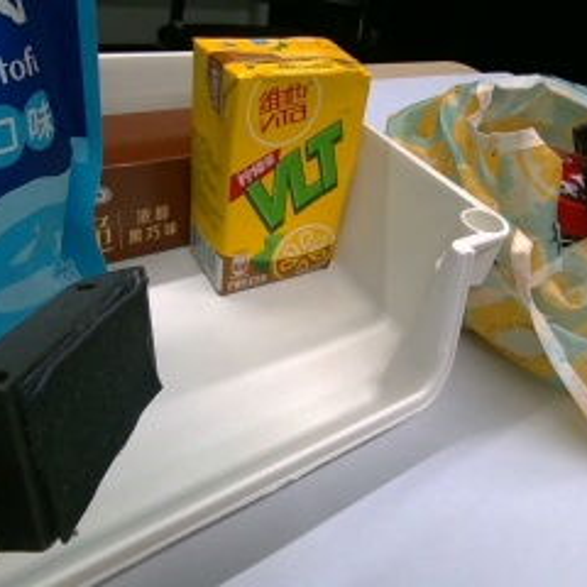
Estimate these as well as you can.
If this photo were printed on thin paper, held up to a light and viewed from the back, on which side would the brown box @ (145, 184) be: right or left?
Answer: Right.
The brown box @ (145, 184) would vanish from the frame earliest under a pan in which direction, right or left?
Answer: Right.
